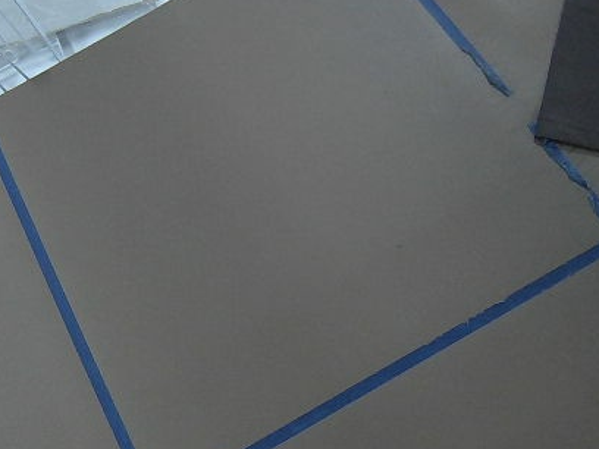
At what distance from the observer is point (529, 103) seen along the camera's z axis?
0.576 m

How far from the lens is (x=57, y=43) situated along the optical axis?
0.760 meters

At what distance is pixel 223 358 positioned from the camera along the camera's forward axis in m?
0.525

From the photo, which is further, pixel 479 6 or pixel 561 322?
pixel 479 6

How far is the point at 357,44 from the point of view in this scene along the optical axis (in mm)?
614

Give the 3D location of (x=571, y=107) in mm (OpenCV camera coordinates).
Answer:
(218, -93, 570)

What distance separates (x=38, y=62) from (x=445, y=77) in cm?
44.9

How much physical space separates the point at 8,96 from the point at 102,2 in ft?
0.651

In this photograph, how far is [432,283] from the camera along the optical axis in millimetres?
530

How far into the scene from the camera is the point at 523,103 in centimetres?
57.7

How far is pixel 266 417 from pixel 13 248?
0.867ft

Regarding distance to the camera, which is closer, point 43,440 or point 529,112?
point 43,440

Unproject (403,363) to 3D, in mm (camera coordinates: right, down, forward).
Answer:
(77, 103, 511)

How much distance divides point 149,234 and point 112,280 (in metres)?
0.050

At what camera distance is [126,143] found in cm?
60.3

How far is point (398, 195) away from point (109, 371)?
0.271m

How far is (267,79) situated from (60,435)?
34.5cm

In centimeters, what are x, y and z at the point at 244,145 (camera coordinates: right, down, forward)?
(-4.8, -6.8, 59.0)

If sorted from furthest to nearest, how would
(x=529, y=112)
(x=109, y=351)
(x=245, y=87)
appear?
(x=245, y=87) → (x=529, y=112) → (x=109, y=351)

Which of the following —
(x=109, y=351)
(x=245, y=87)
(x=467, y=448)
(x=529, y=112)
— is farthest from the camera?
(x=245, y=87)

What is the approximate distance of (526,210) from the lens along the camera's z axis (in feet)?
1.783

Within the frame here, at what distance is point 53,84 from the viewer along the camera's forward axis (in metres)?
0.634

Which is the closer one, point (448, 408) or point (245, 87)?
point (448, 408)
